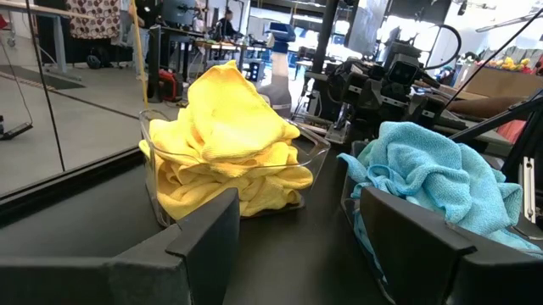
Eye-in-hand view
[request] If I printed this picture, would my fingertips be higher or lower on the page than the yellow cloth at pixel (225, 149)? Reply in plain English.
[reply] In the picture, the fingertips appear lower than the yellow cloth at pixel (225, 149).
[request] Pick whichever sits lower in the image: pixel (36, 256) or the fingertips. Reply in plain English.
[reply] Pixel (36, 256) is lower in the image.
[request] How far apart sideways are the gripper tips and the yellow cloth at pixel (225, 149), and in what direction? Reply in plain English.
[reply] Around 63 mm to the left.
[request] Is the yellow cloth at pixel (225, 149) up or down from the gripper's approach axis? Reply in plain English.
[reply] For pointing at the yellow cloth at pixel (225, 149), the required vertical shift in the gripper's frame is down.
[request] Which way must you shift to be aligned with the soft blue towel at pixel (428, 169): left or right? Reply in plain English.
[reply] From what I can see, right.
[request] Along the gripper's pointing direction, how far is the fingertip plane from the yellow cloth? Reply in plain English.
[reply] 183 mm or so.
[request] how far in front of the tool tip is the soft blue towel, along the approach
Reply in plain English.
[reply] Something like 165 mm.
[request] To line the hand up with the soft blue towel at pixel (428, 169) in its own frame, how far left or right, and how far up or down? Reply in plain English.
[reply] The gripper should go 150 mm to the right and 55 mm down.
